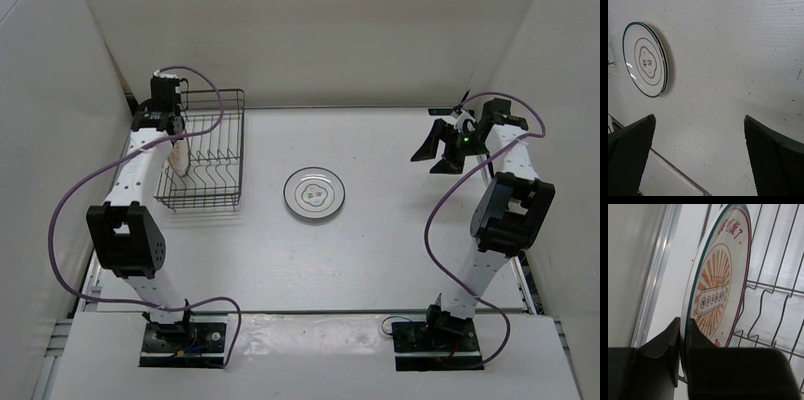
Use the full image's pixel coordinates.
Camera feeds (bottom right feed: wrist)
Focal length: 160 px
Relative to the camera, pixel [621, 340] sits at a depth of 42.3 cm.
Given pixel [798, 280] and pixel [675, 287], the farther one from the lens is pixel [675, 287].
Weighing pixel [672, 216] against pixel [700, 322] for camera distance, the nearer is pixel [700, 322].
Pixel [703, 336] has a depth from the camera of 9.6 cm.
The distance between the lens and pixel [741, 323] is 34.1 cm.
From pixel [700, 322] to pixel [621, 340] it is 35.0 cm.
